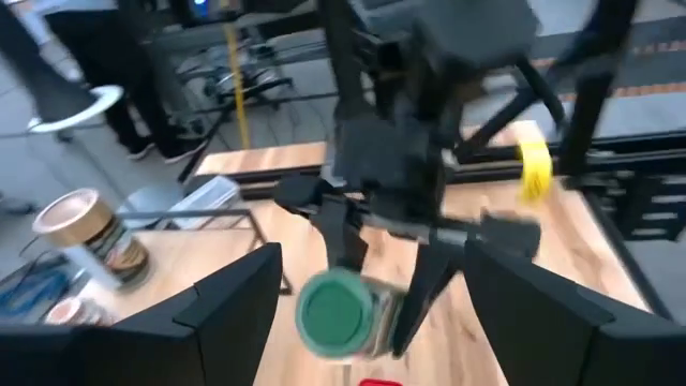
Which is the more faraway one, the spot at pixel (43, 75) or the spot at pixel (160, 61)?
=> The spot at pixel (160, 61)
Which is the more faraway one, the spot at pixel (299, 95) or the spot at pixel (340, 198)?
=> The spot at pixel (299, 95)
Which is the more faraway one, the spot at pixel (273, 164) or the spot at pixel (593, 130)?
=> The spot at pixel (273, 164)
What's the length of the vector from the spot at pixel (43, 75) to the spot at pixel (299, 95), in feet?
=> 5.3 feet
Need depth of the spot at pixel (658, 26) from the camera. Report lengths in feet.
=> 7.8 feet
